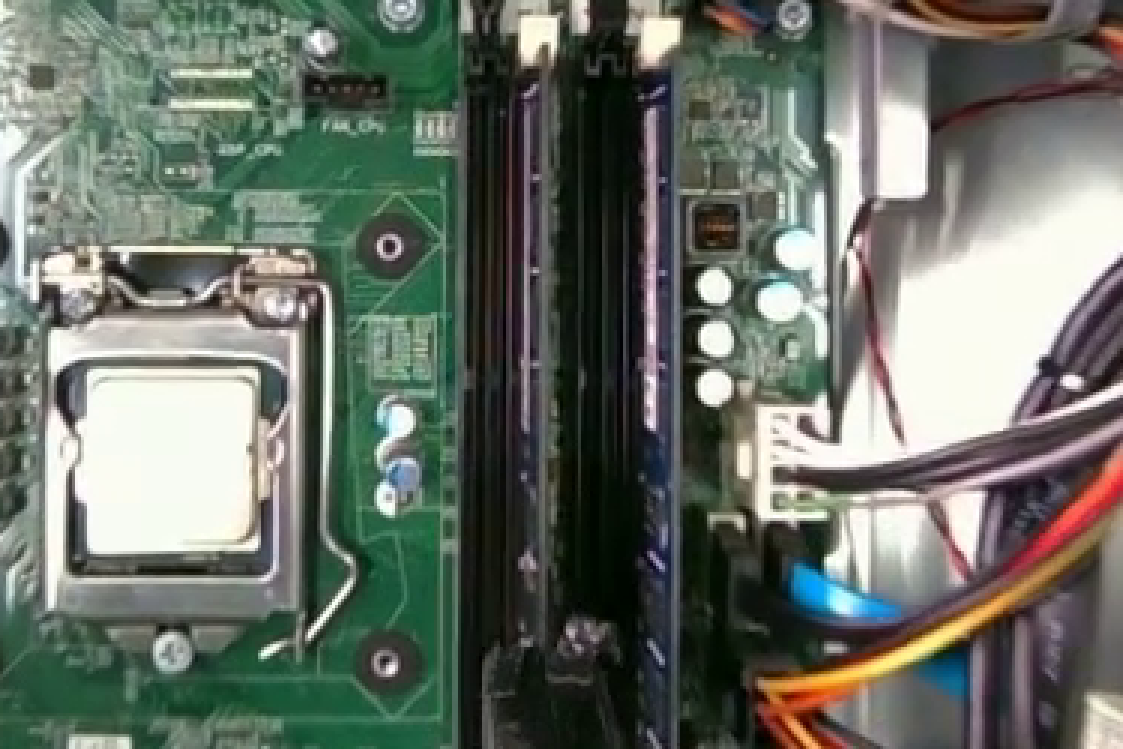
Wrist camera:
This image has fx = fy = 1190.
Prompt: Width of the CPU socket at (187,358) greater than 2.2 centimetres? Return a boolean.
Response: true

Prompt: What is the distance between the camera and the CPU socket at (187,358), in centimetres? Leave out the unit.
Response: 21.2

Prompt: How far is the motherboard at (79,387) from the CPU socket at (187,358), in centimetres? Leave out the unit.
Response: 2.0

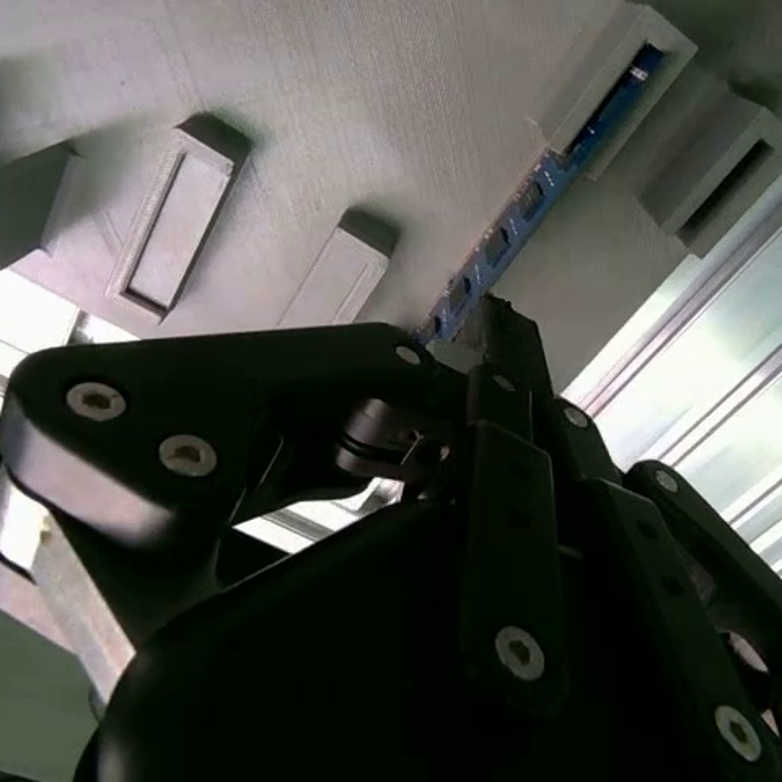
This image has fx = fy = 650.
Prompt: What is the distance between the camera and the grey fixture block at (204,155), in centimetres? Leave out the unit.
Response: 16.5

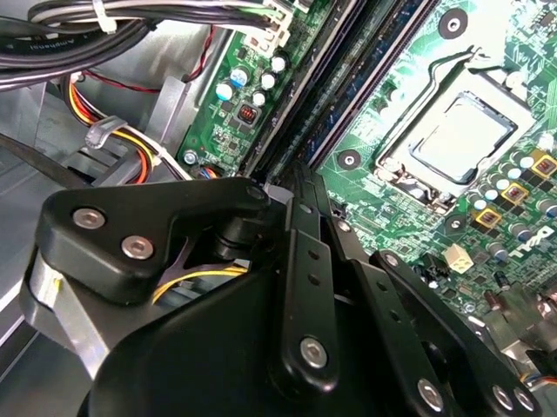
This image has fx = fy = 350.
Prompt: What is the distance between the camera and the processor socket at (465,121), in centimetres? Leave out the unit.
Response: 16.4

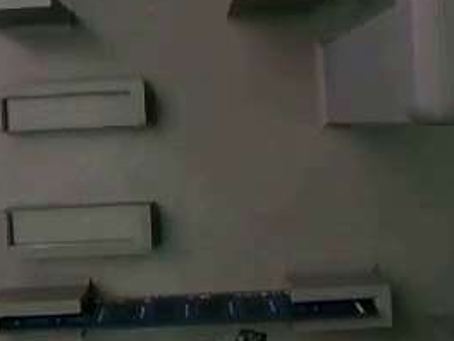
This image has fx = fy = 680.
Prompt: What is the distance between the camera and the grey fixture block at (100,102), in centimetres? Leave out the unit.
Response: 25.5

